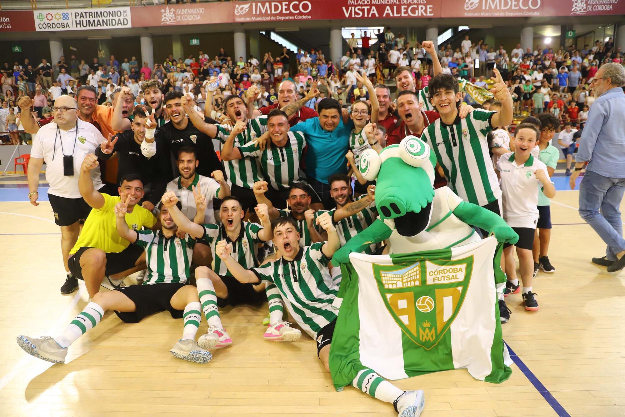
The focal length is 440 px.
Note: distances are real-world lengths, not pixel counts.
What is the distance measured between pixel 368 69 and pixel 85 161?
50.5ft

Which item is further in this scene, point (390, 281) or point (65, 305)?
point (65, 305)

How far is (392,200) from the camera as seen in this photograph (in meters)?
2.65

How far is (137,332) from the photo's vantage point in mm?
3779

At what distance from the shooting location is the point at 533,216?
3.97m

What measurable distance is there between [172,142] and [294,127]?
1.32 metres

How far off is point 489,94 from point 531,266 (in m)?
1.57

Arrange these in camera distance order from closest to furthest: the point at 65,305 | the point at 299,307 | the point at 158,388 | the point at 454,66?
the point at 158,388 < the point at 299,307 < the point at 65,305 < the point at 454,66

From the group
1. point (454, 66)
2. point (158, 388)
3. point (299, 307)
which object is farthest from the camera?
point (454, 66)

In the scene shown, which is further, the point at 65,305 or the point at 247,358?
the point at 65,305

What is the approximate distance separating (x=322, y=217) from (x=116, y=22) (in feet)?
64.1

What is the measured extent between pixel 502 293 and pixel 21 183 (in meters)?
13.5

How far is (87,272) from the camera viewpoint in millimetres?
3957

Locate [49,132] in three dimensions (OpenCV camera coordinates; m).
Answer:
(-2.70, -0.78, 4.53)

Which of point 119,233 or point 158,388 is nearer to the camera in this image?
point 158,388

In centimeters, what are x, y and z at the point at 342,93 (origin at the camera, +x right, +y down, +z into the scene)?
(105, -404, 1555)

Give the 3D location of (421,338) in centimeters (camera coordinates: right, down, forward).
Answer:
(75, 89, 302)

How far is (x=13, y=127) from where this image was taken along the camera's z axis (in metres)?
15.5

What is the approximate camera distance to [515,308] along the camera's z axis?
3994 millimetres

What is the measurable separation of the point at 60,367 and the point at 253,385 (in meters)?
1.47

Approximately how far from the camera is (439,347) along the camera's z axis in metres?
3.05

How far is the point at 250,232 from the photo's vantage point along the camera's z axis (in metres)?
4.13

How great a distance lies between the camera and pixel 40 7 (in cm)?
2030
